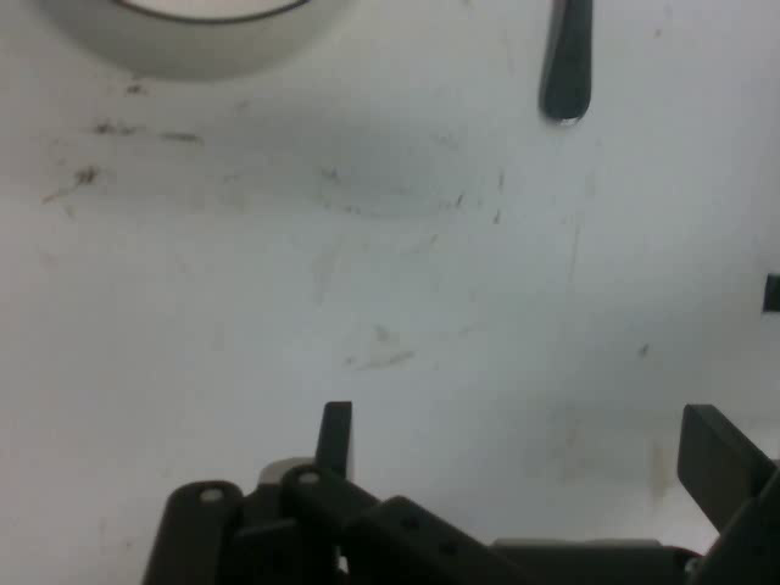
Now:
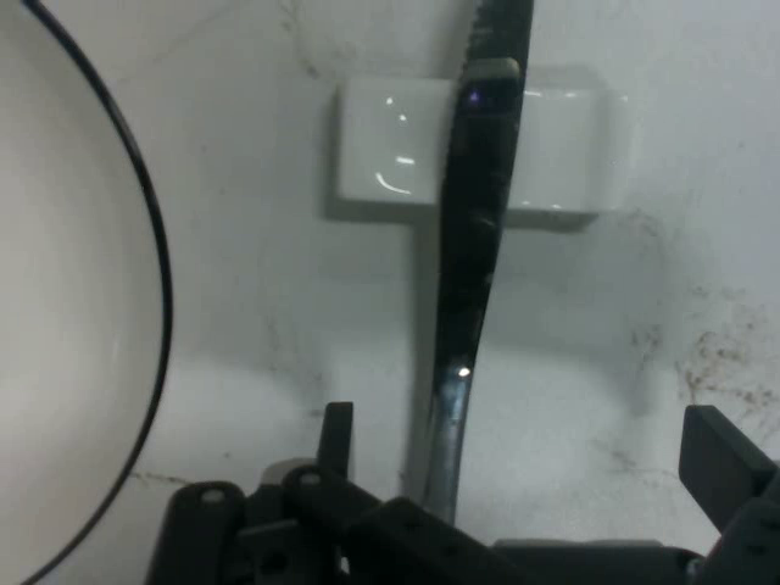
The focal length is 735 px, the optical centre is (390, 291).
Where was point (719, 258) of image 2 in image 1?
out of view
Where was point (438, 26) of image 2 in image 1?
out of view
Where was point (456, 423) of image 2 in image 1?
out of view
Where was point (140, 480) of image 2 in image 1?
out of view
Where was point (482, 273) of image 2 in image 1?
out of view
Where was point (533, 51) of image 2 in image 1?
out of view
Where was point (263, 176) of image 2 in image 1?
out of view
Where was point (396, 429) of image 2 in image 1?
out of view
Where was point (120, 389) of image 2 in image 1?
out of view
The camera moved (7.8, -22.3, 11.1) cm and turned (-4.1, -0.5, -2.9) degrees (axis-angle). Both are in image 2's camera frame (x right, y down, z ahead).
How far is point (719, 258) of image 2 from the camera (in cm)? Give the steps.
In image 1: out of view, so can't triangulate
Estimated depth ≈ 21.3 cm
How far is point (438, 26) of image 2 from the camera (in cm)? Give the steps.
In image 1: out of view, so can't triangulate
Estimated depth ≈ 20.0 cm
